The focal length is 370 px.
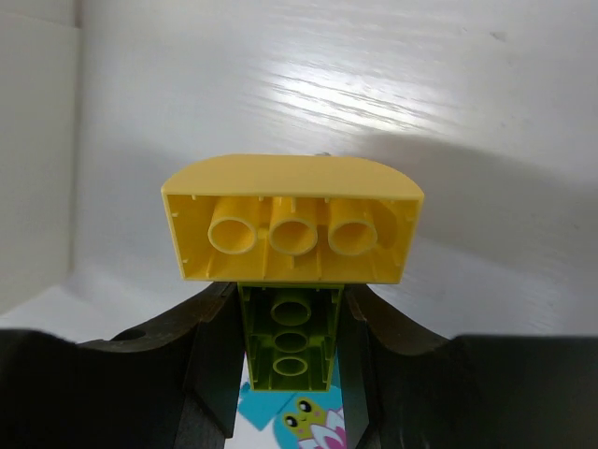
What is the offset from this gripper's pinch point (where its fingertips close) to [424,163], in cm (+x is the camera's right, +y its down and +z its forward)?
(5.6, -4.4, 0.7)

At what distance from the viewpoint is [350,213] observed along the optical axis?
88 millimetres

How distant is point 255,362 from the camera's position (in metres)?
0.133

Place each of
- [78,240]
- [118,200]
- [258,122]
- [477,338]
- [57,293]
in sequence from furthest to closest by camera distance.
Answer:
[57,293], [78,240], [118,200], [258,122], [477,338]

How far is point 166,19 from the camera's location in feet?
0.608

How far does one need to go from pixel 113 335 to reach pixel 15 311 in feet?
0.423

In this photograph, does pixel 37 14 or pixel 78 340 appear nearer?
pixel 37 14

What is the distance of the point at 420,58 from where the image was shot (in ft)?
0.476

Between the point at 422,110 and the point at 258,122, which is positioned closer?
the point at 422,110

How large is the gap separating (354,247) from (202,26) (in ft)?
0.481

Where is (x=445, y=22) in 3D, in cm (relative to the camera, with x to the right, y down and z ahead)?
(5.3, -7.6, 13.8)

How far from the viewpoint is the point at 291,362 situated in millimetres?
137

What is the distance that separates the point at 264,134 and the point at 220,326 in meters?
0.114

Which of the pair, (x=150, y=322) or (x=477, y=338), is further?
(x=150, y=322)

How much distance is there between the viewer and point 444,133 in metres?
0.149

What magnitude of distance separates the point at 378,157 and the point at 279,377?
100 millimetres

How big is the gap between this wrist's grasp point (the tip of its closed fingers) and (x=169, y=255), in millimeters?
117

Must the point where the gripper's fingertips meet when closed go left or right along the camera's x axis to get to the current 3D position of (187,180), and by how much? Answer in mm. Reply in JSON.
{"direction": "left", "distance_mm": 23}

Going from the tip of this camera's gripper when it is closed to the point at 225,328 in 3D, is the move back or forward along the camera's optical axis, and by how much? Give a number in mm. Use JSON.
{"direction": "back", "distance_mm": 52}

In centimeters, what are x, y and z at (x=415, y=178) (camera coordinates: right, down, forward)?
(4.7, -1.9, 15.9)

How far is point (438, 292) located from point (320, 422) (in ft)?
0.281

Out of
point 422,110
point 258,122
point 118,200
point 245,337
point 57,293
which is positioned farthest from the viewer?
point 57,293

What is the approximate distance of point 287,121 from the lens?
17.5 cm

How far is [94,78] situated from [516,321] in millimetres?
259

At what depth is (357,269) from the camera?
0.101 meters

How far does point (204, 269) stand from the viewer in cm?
9.9

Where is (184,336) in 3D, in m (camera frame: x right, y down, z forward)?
(-0.025, 0.023, 0.073)
